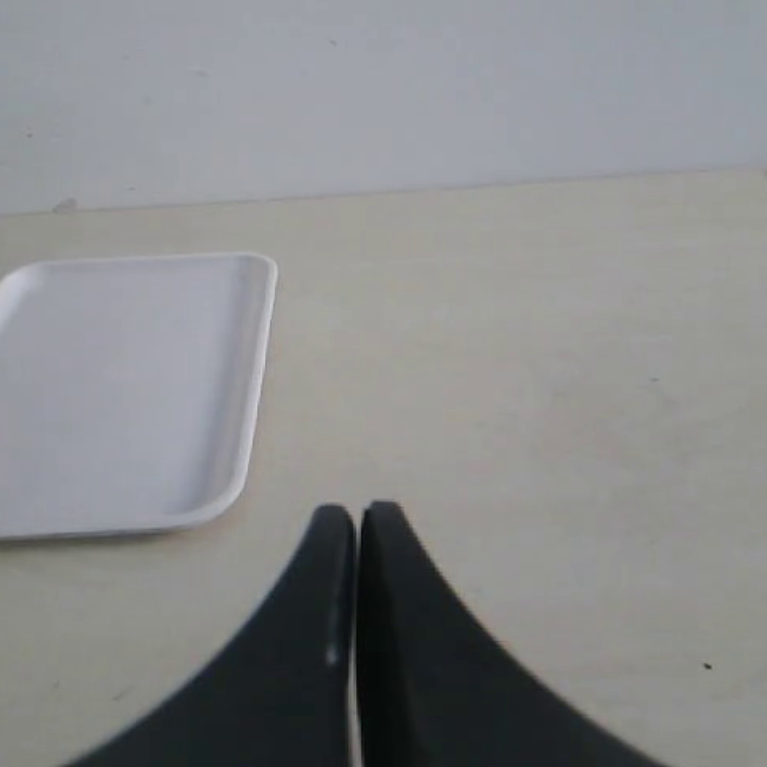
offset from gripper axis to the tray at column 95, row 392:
left 14.8 centimetres and down 10.7 centimetres
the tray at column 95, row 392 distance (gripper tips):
36.2 centimetres
